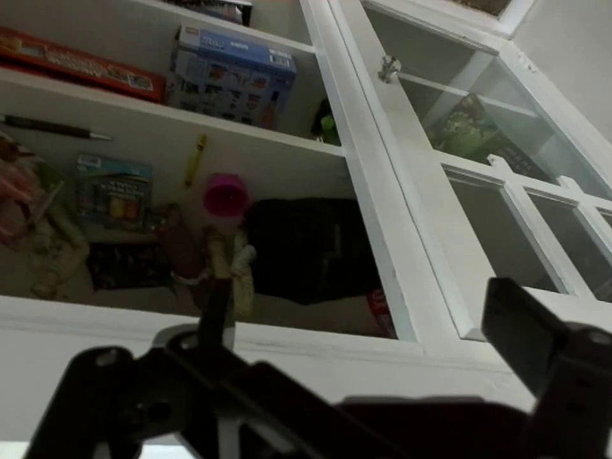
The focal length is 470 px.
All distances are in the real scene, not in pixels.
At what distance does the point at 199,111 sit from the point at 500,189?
507 mm

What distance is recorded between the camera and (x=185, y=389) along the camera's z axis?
10.7 centimetres

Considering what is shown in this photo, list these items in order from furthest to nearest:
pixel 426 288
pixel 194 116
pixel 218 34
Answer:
pixel 218 34, pixel 194 116, pixel 426 288

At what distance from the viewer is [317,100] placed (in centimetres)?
87.2

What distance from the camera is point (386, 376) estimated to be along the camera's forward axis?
0.338 m

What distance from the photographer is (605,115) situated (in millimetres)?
918

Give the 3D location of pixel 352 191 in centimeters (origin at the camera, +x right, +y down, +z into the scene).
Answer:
(6.5, -5.4, 67.0)

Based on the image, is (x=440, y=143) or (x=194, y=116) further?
(x=440, y=143)

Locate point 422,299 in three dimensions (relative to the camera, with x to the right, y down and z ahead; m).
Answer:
(0.107, 0.065, 0.442)

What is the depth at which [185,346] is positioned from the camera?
0.111 meters

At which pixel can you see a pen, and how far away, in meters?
(47,127), 0.529 meters

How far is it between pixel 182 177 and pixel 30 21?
399 mm

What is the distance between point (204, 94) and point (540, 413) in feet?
2.579

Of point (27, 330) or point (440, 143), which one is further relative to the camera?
point (440, 143)

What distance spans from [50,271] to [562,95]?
1.010 metres

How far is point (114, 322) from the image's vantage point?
0.291 meters

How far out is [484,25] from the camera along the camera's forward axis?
3.975 feet

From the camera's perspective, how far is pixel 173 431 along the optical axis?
11.3cm
